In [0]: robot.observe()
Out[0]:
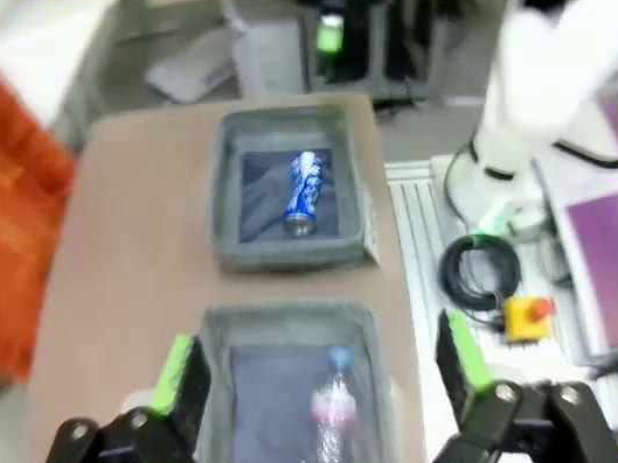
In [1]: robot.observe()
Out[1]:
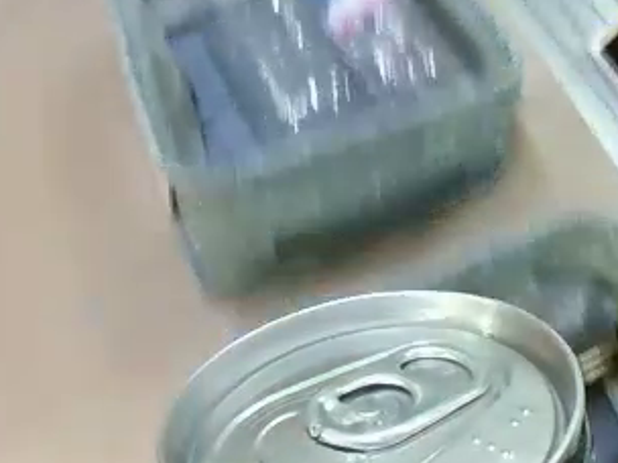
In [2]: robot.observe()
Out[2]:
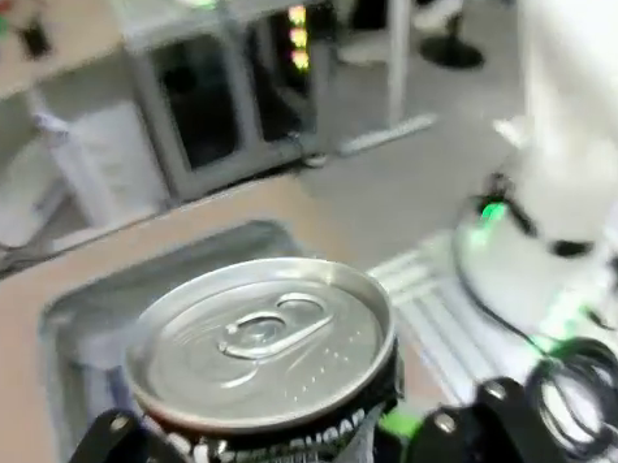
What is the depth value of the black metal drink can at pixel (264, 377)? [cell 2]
10.6 cm

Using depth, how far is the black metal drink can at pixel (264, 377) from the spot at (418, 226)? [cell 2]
156.5 cm

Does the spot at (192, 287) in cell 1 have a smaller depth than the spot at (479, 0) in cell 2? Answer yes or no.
yes

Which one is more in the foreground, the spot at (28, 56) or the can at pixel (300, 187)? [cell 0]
the can at pixel (300, 187)

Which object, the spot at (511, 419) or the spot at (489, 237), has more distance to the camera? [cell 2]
the spot at (489, 237)

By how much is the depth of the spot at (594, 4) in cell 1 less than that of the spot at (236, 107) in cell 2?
77.4 cm

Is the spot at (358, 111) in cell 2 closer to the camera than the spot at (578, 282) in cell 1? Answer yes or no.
no

